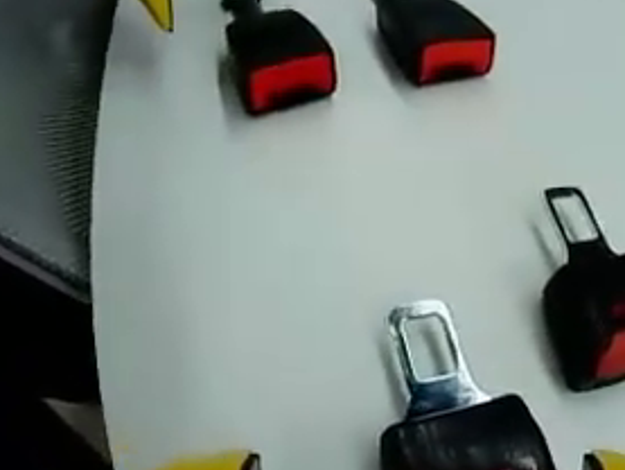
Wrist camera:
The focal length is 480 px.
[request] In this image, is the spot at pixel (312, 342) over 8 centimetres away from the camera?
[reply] Yep.
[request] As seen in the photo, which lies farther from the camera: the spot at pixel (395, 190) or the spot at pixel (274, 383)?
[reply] The spot at pixel (395, 190) is further.
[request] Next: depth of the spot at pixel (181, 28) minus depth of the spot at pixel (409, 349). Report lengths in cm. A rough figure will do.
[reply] 14 centimetres more distance.
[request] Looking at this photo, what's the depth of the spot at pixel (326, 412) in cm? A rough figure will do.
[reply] It's about 16 centimetres away.
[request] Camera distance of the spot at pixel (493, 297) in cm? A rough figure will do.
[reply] The spot at pixel (493, 297) sits about 18 centimetres away.
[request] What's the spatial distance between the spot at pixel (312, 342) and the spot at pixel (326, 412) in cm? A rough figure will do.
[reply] Estimated: 3 centimetres.
